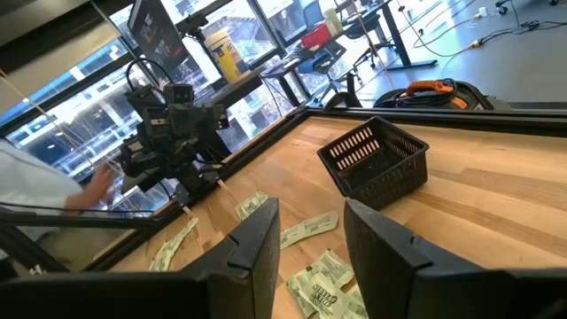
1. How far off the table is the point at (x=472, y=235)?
Its height is 0.0 cm.
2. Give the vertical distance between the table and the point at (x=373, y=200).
Its height is 2.2 cm.
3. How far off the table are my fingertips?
The tips are 18.5 cm up.
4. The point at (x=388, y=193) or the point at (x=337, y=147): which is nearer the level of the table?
It's the point at (x=388, y=193).
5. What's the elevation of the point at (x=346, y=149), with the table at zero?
Its height is 3.1 cm.
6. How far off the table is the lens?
The camera is at 24.6 cm.
